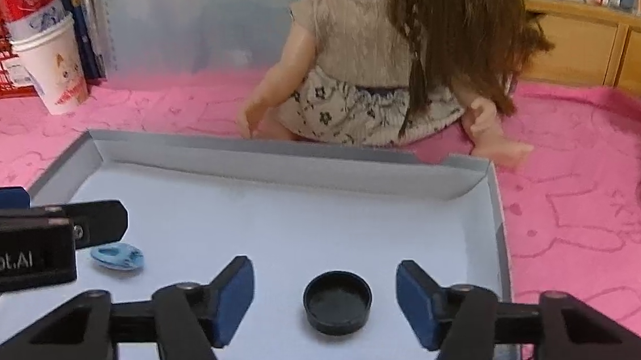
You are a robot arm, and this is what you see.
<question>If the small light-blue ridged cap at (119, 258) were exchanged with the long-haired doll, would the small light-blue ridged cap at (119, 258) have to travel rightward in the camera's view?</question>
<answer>Yes.</answer>
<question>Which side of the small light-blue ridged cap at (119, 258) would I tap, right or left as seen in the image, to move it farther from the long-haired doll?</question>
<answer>Right.</answer>
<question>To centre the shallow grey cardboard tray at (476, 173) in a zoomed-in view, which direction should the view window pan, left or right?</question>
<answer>Right.</answer>
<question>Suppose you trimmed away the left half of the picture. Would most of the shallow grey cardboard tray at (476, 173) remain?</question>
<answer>Yes.</answer>
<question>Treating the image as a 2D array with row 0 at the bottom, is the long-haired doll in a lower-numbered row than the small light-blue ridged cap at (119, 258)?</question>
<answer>No.</answer>
